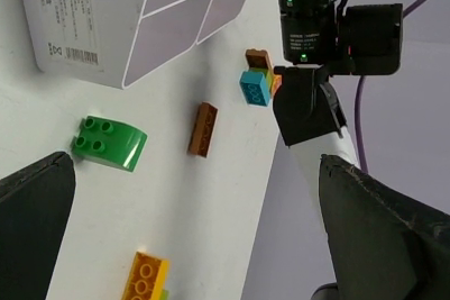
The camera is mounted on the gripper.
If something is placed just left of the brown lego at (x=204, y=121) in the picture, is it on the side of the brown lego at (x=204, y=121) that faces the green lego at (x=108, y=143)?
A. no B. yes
B

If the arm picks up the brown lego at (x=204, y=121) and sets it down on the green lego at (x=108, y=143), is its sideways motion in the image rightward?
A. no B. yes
A

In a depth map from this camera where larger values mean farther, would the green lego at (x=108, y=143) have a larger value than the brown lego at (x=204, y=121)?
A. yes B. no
B

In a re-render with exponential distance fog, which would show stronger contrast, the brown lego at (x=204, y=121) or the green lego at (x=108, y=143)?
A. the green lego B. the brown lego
A

